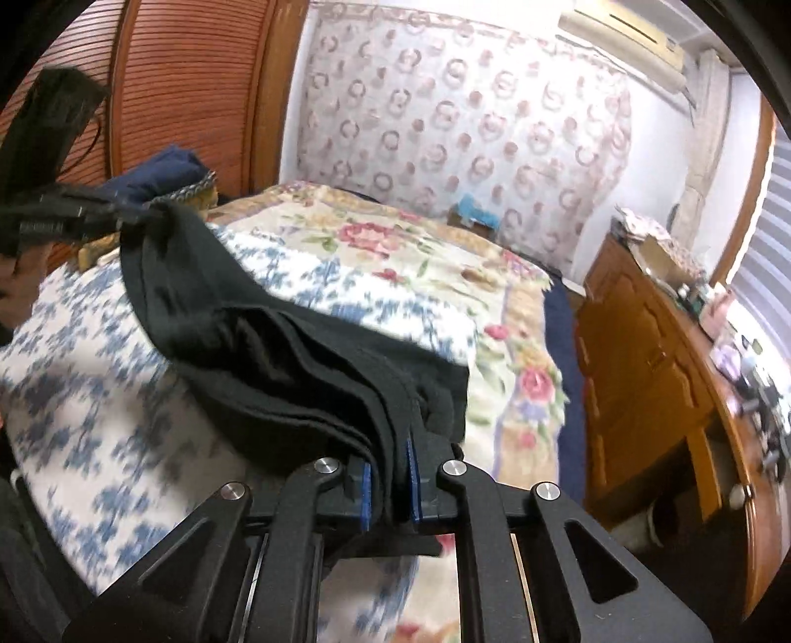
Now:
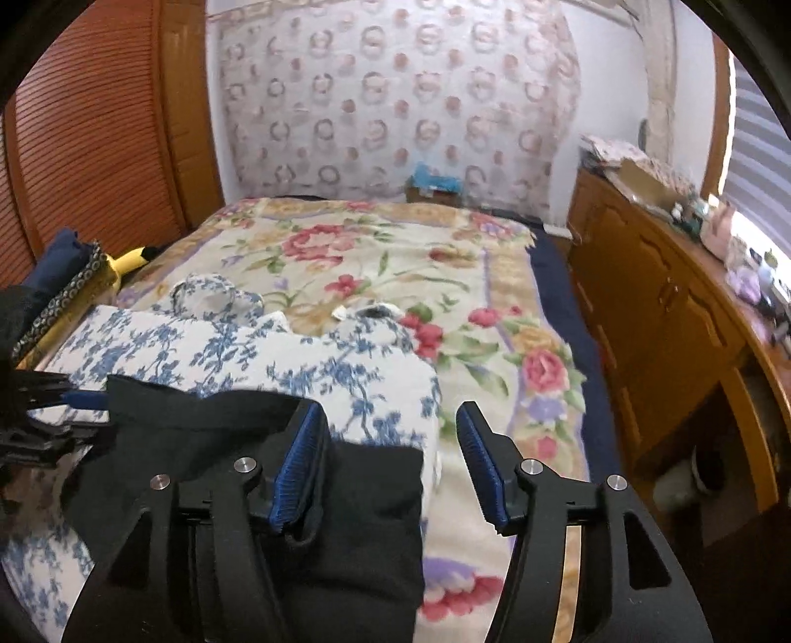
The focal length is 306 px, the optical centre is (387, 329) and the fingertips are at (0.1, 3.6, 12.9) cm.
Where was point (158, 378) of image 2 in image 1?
[269, 280]
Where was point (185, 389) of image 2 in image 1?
[294, 292]
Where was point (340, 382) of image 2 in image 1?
[416, 315]
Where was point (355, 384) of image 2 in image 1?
[426, 318]
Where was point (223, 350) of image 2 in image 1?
[328, 275]
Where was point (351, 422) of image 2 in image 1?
[422, 337]
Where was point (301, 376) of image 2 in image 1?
[389, 305]
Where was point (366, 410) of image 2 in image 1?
[432, 333]
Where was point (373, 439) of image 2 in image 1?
[436, 350]
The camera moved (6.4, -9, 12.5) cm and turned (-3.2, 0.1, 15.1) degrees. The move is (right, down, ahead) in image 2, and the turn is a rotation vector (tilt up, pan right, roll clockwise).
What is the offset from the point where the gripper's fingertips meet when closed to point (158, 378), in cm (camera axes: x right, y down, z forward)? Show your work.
Match in image 1: (269, 280)
Lens distortion: too large to triangulate
Depth: about 24.2 cm
Right of the camera: about -23.2 cm
Down from the camera: about 5.0 cm
Offset = (right, down, depth) - fingertips = (-23.2, 5.0, 24.2) - (0.1, 3.6, 12.9) = (-23.3, 1.4, 11.3) cm
Between the fingers? no
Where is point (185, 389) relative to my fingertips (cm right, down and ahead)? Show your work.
Match in image 1: (294, 292)
Lens distortion: too large to triangulate
Depth: about 23.6 cm
Right of the camera: about -18.8 cm
Down from the camera: about 5.6 cm
Offset = (right, down, depth) - fingertips = (-18.8, 5.6, 23.6) - (0.1, 3.6, 12.9) = (-18.9, 2.0, 10.7) cm
Between the fingers? no
